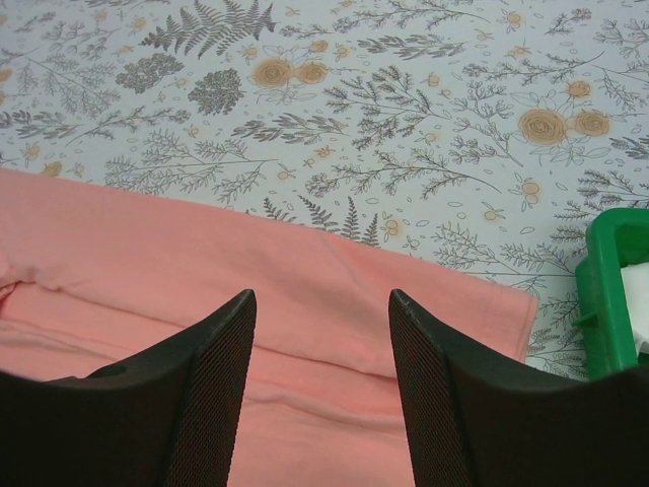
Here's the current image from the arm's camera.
need to line the fingers up with the pink cloth at (109,269), which way, left or right? Reply in plain English.
Should be left.

In the approach direction, what's the distance between the fingertips and the green bin at (619,233)? Reply in plain English.
I'd say 8.2 centimeters.

Exercise: find the lateral displacement from the fingertips to the green bin at (619,233). Reply in plain English.
Approximately 18.2 centimeters right.

